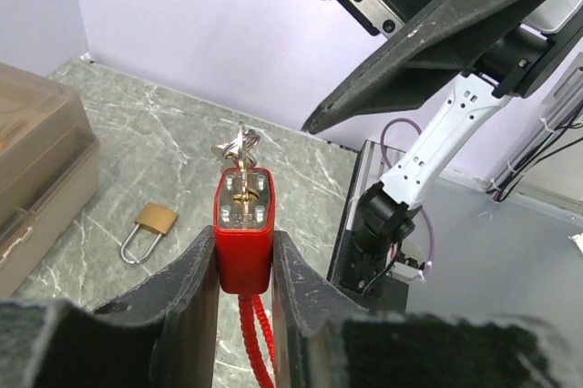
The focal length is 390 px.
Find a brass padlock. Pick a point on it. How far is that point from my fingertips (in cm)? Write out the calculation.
Where the fingertips would meet: pixel (249, 237), depth: about 14.9 cm
Brass padlock: pixel (155, 219), depth: about 65.2 cm
Ahead = object depth - fingertip depth = 65.2 - 14.9 = 50.3 cm
Right of the fingertips: about -17.7 cm
Down from the fingertips: about 3.0 cm
Total distance = sqrt(ahead^2 + right^2 + down^2) = sqrt(50.3^2 + (-17.7)^2 + 3.0^2) = 53.4 cm
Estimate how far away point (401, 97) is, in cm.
16.0
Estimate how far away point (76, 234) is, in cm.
62.3
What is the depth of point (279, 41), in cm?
79.7
